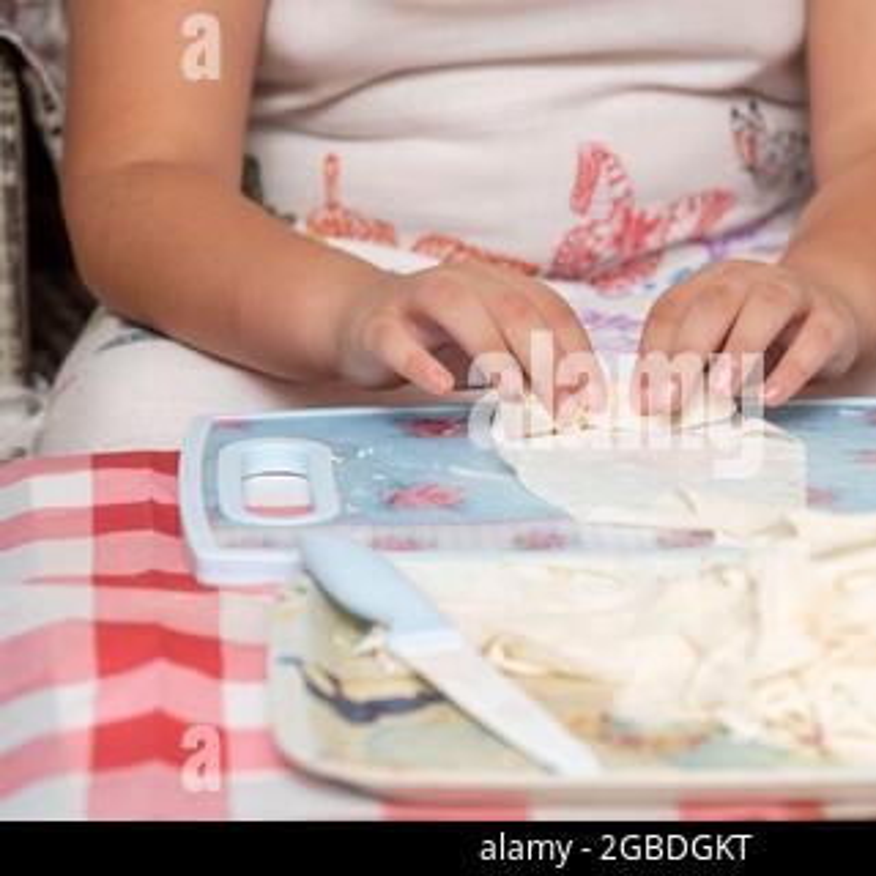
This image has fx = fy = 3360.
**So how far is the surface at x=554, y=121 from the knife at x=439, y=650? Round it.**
2 ft

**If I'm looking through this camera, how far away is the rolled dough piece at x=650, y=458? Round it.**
5 ft

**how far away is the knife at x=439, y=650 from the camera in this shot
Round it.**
4 ft

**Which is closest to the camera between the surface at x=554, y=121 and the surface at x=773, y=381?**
The surface at x=773, y=381

